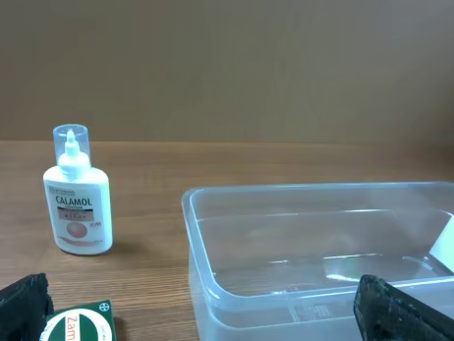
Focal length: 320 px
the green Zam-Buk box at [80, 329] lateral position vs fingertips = Left: 9.3 centimetres.
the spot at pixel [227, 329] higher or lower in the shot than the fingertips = Lower.
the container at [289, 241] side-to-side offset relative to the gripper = Right: 9.3 centimetres.
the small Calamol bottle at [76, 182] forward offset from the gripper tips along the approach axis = 19.1 centimetres.
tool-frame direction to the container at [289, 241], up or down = Down.
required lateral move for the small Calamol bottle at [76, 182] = Left.
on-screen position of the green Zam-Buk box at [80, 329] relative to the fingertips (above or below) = Below.
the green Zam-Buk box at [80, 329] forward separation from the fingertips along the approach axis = 9.3 centimetres.
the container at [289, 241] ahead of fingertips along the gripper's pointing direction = 21.2 centimetres.
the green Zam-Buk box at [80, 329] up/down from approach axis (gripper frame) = Down: 13.5 centimetres.
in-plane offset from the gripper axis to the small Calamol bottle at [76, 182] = Left: 11.8 centimetres, then down: 6.1 centimetres.
